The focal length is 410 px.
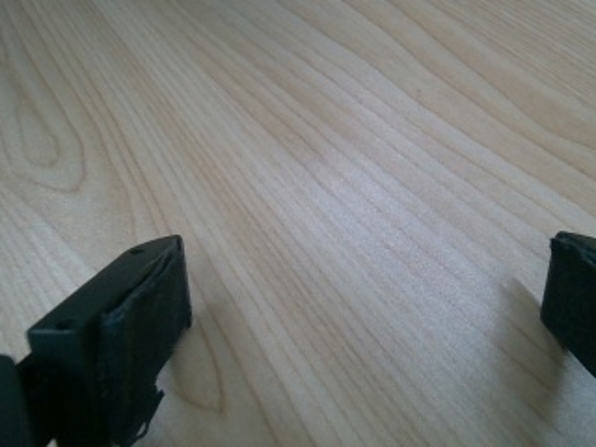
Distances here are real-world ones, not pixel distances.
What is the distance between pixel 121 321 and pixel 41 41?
13.8 cm

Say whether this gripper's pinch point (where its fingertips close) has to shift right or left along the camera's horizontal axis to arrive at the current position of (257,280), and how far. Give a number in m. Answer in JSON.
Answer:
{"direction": "left", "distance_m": 0.028}

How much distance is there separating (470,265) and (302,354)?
0.165ft

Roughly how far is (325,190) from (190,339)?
54 mm

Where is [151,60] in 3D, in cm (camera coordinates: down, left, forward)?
(-5.8, 5.2, 14.7)

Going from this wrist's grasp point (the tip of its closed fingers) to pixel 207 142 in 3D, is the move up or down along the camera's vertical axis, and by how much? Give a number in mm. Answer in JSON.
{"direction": "up", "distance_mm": 34}

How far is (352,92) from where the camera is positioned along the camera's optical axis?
0.446ft

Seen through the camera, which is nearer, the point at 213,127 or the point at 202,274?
the point at 202,274

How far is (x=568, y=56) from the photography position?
0.459 feet

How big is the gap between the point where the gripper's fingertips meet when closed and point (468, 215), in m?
0.033

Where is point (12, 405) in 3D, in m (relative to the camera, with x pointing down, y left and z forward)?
(0.023, 0.036, 0.054)

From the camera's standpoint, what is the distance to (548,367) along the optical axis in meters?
0.093

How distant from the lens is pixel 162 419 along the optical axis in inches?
3.66

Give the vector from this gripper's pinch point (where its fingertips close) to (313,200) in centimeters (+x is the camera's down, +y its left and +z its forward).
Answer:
(-1.5, 1.3, 0.6)

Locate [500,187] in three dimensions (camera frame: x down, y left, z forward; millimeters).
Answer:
(-11, -60, 116)

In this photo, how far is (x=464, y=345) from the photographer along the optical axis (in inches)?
3.80

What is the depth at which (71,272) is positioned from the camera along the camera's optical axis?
0.111 metres

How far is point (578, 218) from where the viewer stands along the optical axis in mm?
110

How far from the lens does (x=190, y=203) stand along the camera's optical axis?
0.119 m

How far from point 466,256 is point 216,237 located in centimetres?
6.9

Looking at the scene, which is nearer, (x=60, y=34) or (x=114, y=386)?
(x=114, y=386)

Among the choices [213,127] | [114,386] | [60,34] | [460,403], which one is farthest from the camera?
[60,34]

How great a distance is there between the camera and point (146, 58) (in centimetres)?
14.7

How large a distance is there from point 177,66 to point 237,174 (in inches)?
2.06

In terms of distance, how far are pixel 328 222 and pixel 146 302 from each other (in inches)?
2.23

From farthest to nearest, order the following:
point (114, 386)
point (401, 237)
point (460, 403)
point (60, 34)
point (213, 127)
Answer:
1. point (60, 34)
2. point (213, 127)
3. point (401, 237)
4. point (460, 403)
5. point (114, 386)

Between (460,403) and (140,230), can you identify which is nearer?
(460,403)
